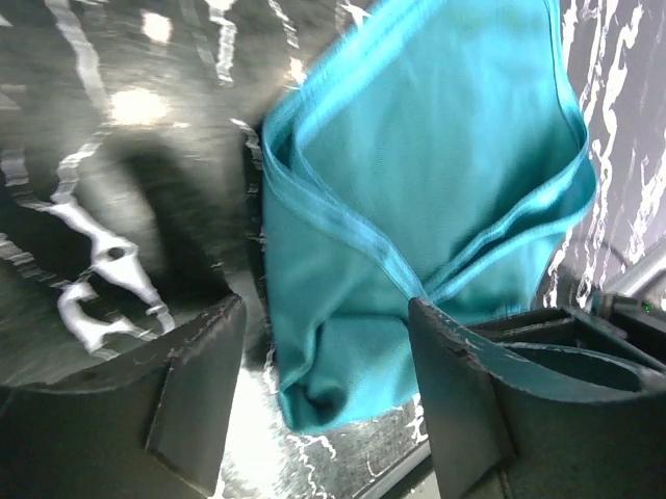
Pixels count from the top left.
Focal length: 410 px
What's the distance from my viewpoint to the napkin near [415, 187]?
about 192 mm
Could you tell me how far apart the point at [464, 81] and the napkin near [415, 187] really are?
about 54 mm
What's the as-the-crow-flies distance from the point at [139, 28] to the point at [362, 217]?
about 105 mm
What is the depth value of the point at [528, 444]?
about 64 mm
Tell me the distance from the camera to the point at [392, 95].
about 166 mm
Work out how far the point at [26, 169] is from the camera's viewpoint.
about 104 mm
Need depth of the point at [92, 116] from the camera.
about 108 mm
